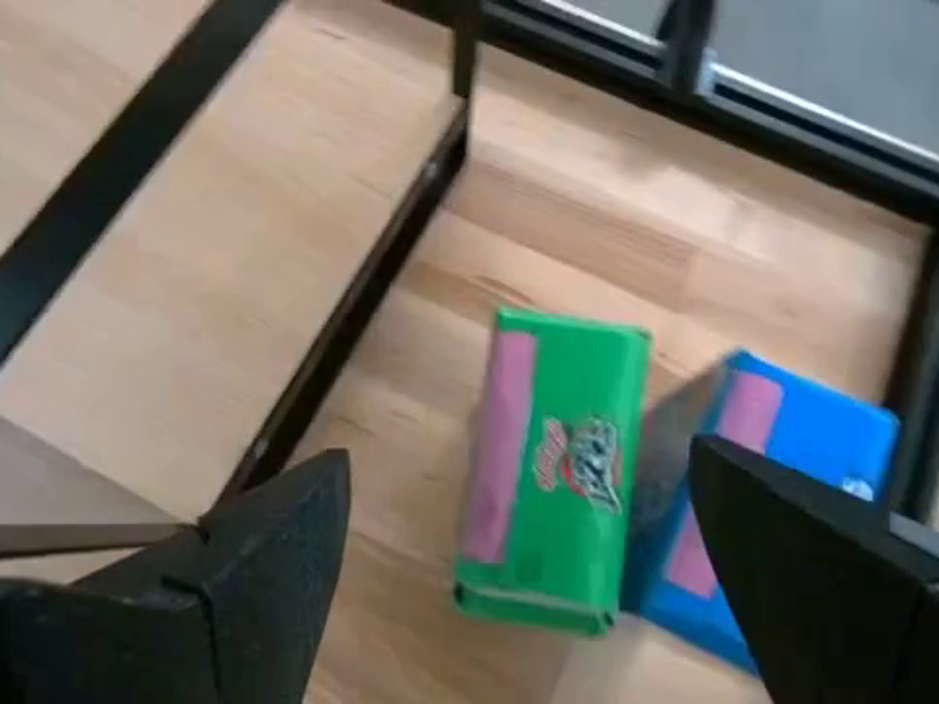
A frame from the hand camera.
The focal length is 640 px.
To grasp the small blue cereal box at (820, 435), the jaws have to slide right.
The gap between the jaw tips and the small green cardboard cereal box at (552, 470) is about four centimetres.
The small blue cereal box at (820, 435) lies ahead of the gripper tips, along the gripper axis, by four centimetres.
